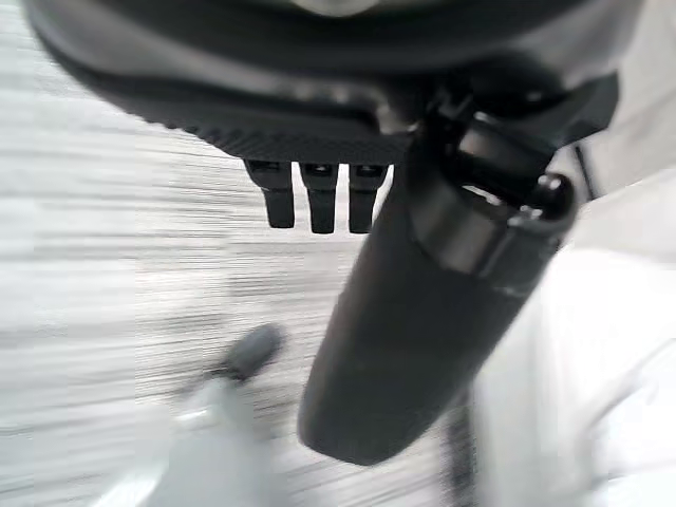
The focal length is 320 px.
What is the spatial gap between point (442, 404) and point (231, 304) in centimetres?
55.1

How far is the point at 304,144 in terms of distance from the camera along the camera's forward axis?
68 mm

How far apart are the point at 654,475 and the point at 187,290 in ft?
2.112

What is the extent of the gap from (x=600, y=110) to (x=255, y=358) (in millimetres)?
568

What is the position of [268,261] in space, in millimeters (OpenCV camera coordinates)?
(-158, -7, 610)

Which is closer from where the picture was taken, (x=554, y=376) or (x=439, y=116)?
(x=439, y=116)

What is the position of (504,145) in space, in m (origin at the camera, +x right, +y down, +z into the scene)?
(0.026, -0.020, 0.055)

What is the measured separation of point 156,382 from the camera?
517 millimetres

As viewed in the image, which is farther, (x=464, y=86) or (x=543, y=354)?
(x=543, y=354)

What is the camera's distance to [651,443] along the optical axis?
11.60 inches

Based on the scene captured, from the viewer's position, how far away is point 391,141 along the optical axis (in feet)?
0.210

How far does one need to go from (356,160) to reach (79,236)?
64.6 centimetres

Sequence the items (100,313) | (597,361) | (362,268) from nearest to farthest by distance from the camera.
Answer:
(362,268) < (597,361) < (100,313)

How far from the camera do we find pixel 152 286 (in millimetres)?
549

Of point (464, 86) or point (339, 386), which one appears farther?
point (339, 386)

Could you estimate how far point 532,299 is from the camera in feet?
1.520

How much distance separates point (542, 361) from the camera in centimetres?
42.9

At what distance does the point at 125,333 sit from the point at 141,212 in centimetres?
20.6

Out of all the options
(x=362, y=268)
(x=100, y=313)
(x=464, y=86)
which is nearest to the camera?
(x=464, y=86)

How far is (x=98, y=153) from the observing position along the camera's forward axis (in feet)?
1.847

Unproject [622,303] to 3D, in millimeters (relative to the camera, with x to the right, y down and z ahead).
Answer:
(289, 42, 343)

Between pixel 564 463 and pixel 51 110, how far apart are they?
941mm

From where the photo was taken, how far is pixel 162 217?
572 millimetres
